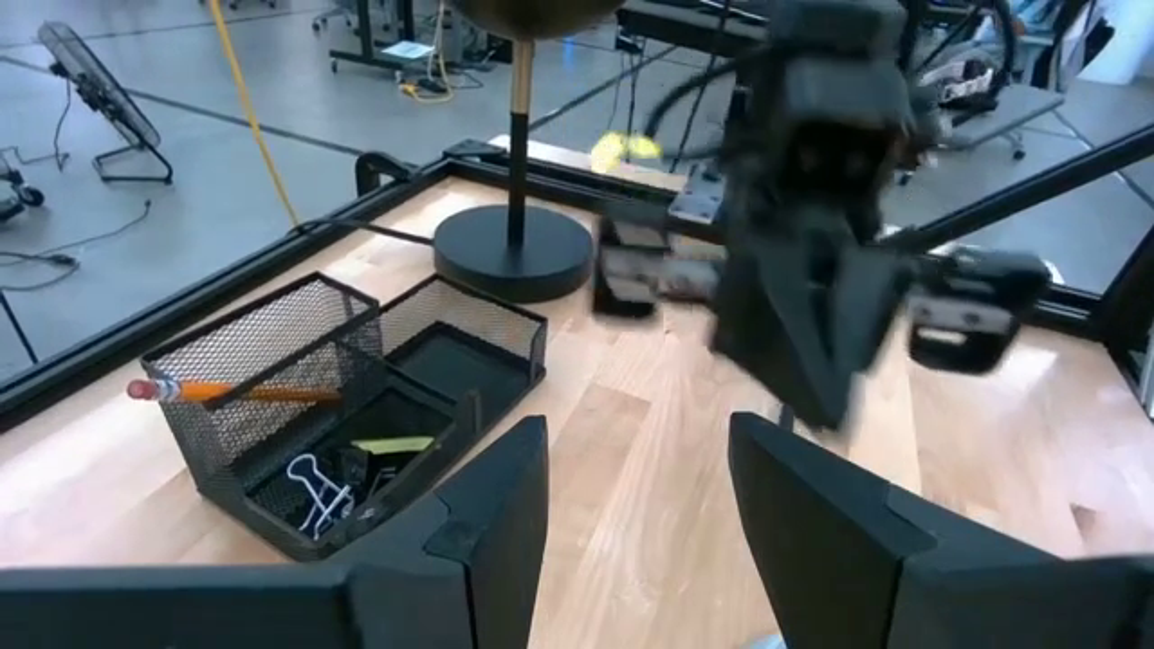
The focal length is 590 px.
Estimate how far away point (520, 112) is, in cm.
48.3
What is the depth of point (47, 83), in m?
3.409
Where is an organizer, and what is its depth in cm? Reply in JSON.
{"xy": [422, 363], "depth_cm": 43.8}
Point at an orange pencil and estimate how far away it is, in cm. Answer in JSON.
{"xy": [150, 390], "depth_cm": 22.4}
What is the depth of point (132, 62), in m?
3.984
